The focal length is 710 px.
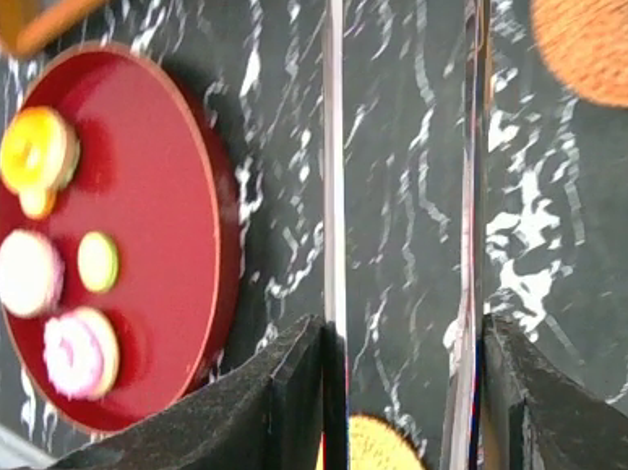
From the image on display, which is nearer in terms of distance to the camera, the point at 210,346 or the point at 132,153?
the point at 210,346

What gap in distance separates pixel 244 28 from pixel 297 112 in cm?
7.9

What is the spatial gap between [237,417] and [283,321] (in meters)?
0.39

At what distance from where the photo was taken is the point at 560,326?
1.128 feet

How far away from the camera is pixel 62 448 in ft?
2.20

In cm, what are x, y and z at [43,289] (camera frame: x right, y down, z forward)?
(-22.0, 4.6, 63.0)

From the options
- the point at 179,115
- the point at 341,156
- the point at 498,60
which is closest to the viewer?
the point at 498,60

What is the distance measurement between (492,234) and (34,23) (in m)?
0.45

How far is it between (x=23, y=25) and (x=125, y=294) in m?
0.26

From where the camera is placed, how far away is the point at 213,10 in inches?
20.37

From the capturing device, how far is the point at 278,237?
480mm

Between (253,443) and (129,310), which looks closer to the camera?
(253,443)

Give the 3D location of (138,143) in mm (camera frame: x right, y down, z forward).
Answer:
(-131, -70, 573)

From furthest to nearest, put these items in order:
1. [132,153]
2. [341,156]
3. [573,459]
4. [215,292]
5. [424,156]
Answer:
[132,153]
[215,292]
[341,156]
[424,156]
[573,459]

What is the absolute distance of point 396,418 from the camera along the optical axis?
1.365 ft

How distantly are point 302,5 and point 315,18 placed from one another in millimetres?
15

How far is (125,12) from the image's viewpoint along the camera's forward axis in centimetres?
58.8

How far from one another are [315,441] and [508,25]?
29.1 centimetres

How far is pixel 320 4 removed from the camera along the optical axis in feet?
1.48

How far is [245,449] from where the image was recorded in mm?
87

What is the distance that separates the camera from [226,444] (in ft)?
0.27

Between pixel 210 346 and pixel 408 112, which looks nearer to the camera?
pixel 408 112

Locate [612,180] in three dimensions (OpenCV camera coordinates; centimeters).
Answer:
(14.5, -2.7, 32.4)
